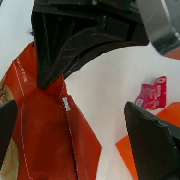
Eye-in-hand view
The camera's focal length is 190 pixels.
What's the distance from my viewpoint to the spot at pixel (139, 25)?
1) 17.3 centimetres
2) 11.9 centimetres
2)

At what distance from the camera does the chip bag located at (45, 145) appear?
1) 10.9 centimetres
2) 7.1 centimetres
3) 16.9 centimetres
3)

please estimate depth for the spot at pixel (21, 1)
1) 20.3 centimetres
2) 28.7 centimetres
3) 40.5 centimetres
3)

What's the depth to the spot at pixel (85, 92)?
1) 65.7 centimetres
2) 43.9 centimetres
2)

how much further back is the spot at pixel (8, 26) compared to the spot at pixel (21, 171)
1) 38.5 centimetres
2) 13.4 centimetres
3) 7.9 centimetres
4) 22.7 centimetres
4)

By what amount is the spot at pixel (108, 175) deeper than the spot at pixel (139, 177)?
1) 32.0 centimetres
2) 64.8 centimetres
1)

